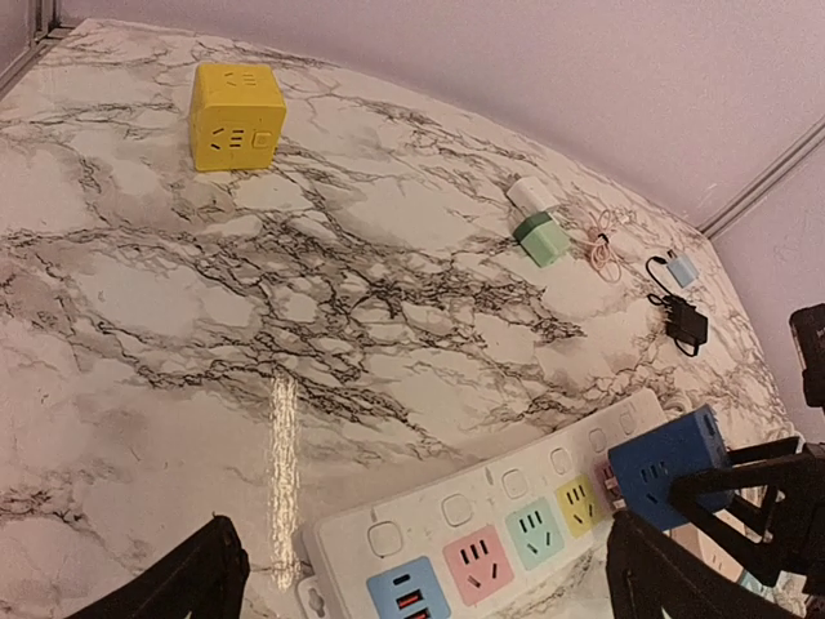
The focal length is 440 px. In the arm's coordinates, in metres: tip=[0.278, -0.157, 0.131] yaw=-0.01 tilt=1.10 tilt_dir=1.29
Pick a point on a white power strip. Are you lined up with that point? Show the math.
White power strip: at (456, 547)
Spot straight below the gripper: (321, 557)
Gap right in the picture ≈ 0.067 m
Gap up in the picture ≈ 0.008 m
Picture right, in the arm's axes = (cos(yaw), sin(yaw)) = (cos(-0.01), sin(-0.01)) = (1.000, -0.010)
Picture up, in the arm's axes = (-sin(yaw), cos(yaw)) = (0.010, 1.000)
Move = gap right · picture right + gap up · picture up = 0.067 · (1.000, -0.010) + 0.008 · (0.010, 1.000) = (0.067, 0.007) m
Target = tip + move = (0.278, -0.157) + (0.067, 0.007) = (0.345, -0.150) m
Length of the move = √(0.067² + 0.007²) = 0.067 m
Lined up (within 0.02 m)? 0.067 ≥ 0.02, so no
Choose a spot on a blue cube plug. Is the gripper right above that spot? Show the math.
Blue cube plug: at (686, 445)
Spot straight below the gripper: (321, 557)
Gap right in the picture ≈ 0.174 m
Gap up in the picture ≈ 0.046 m
Picture right, in the arm's axes = (cos(yaw), sin(yaw)) = (cos(-0.01), sin(-0.01)) = (1.000, -0.010)
Picture up, in the arm's axes = (-sin(yaw), cos(yaw)) = (0.010, 1.000)
Move = gap right · picture right + gap up · picture up = 0.174 · (1.000, -0.010) + 0.046 · (0.010, 1.000) = (0.174, 0.044) m
Target = tip + move = (0.278, -0.157) + (0.174, 0.044) = (0.452, -0.113) m
Length of the move = √(0.174² + 0.044²) = 0.179 m
Lined up (within 0.02 m)? 0.179 ≥ 0.02, so no
